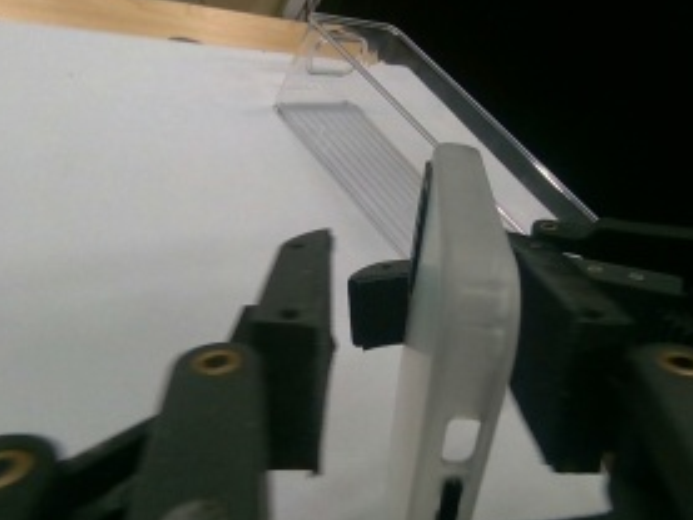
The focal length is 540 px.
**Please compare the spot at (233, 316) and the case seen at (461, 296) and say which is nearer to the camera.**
the case seen at (461, 296)

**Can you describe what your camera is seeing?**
Black gripper fingers are around a translucent, whitish phone-case-like object held upright over a white surface, with a clear plastic bin behind it.

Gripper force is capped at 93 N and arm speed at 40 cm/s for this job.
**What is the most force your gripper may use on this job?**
93 N

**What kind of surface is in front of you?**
A plain white surface

